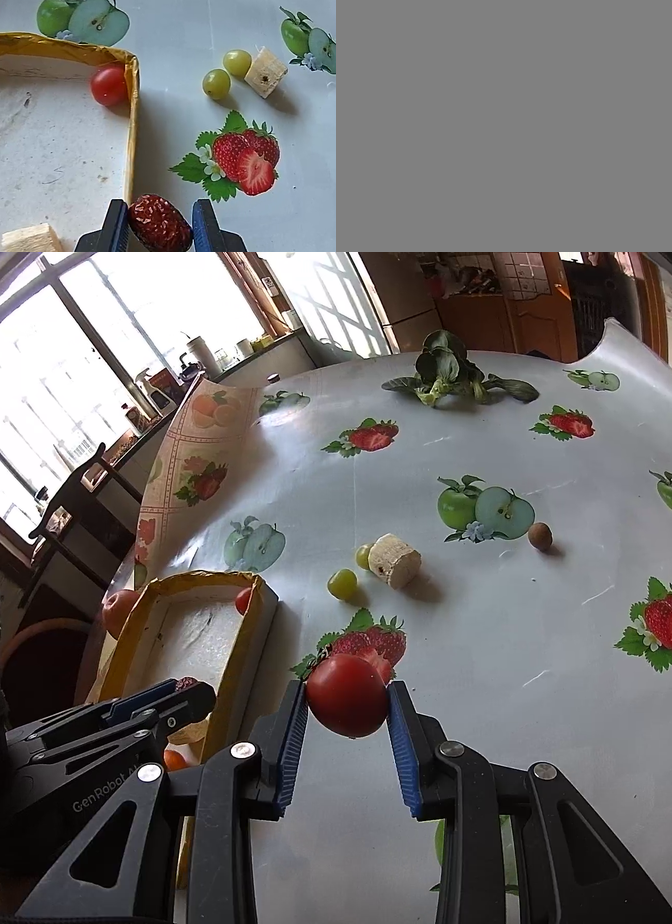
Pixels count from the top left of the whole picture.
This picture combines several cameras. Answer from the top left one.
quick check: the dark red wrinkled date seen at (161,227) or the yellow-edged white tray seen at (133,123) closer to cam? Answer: The dark red wrinkled date
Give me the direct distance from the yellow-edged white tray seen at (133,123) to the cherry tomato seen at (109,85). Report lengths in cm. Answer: 4.3 cm
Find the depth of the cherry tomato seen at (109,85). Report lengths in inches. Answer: 8.6 in
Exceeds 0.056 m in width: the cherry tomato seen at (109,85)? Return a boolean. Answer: False
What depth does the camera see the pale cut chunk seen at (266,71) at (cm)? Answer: 24.2 cm
